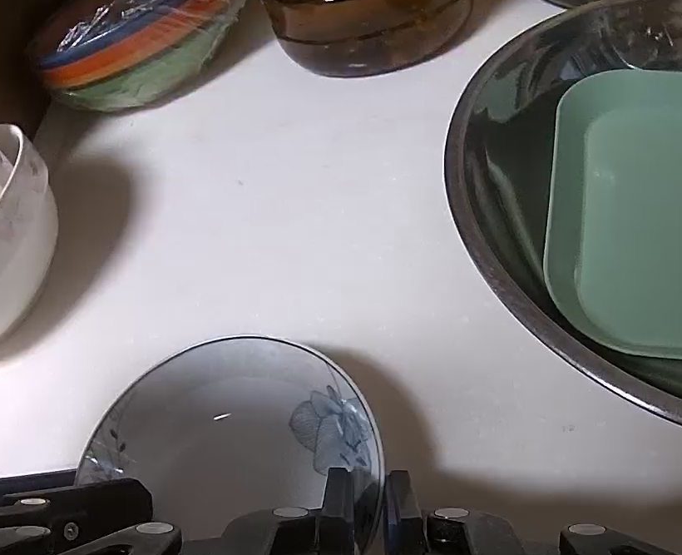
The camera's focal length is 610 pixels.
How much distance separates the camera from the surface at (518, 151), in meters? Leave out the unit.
0.218

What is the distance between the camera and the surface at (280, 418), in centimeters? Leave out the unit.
17.6

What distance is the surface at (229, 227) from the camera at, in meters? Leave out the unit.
0.273

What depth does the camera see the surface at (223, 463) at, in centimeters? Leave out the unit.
17.5

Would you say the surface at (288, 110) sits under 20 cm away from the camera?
no

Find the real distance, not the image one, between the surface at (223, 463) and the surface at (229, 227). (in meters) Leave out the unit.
0.125

